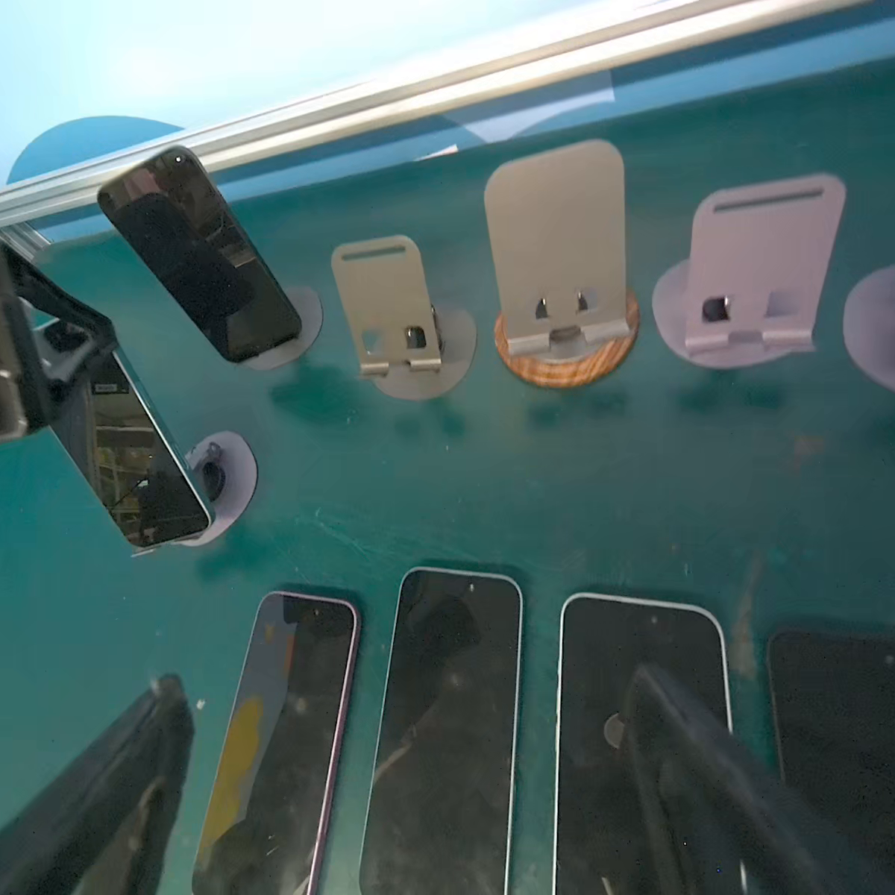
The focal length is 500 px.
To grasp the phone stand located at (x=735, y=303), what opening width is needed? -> 6.4 centimetres.
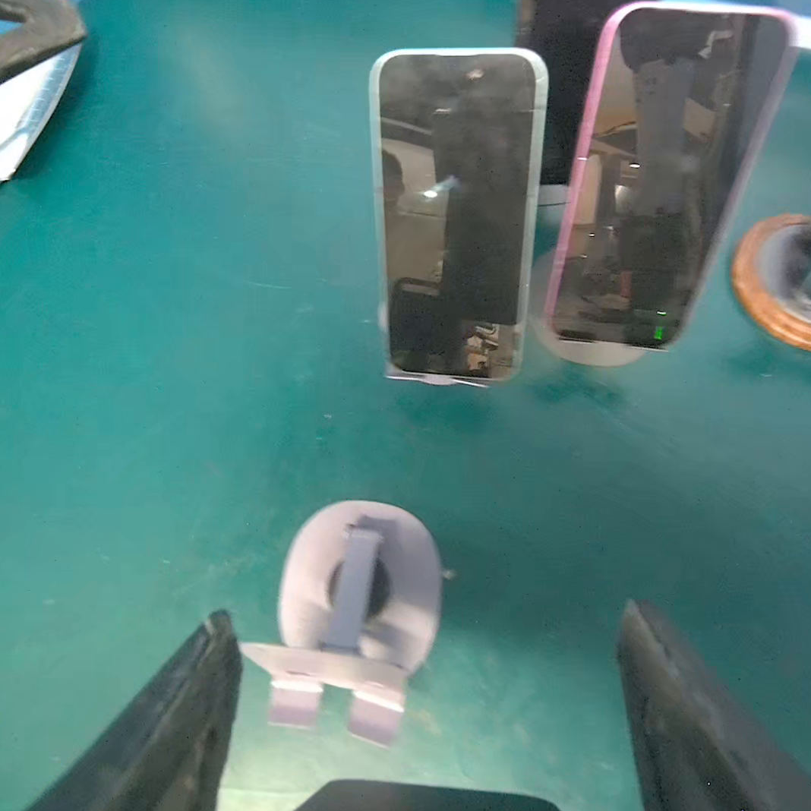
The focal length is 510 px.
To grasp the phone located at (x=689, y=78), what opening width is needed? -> 7.3 centimetres.
